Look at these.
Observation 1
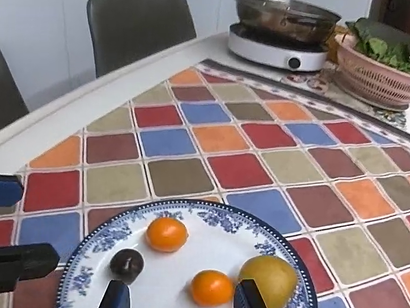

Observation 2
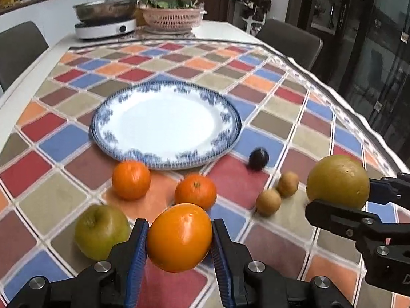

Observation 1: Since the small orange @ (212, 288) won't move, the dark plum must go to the right in the image to meet it.
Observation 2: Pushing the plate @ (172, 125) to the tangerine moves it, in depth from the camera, closer
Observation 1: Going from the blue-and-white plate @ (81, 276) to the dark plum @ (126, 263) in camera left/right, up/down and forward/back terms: 4.1 centimetres to the right, 1.3 centimetres up and 0.2 centimetres back.
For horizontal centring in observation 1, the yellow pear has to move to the left.
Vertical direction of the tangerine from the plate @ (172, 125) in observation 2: down
